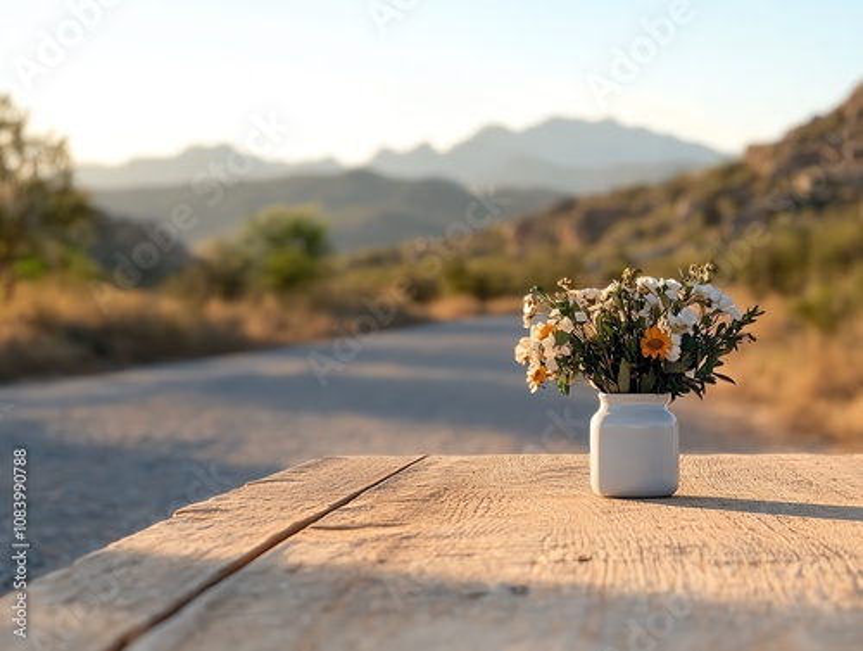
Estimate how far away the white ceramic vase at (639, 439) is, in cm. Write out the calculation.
Opposite edges: (634, 393), (634, 497)
Physical size ≈ 21.3 cm
Size in the image = 497 − 393 = 104 px
Focal length ≈ 1420 px
Depth = focal length × physical size ÷ size in the image = 1420 × 21.3 ÷ 104 = 290.8 cm
